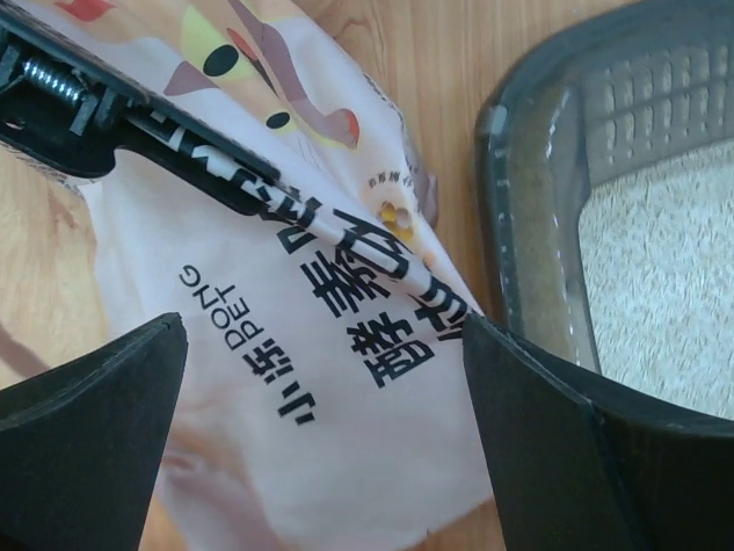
Should the operator aim the camera further left or right to push the litter bag at pixel 215,49 out of the frame sooner? Answer in JSON.
=> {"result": "right"}
Is the strip of image to the left of the litter box at pixel 678,78 narrower than the strip to its right? Answer in JSON.
=> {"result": "no"}
